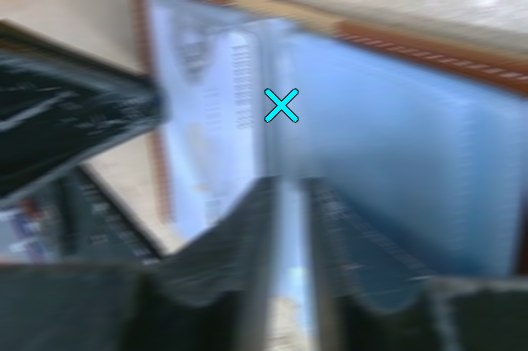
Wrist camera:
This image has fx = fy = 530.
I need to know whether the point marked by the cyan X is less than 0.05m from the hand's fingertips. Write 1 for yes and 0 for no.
1

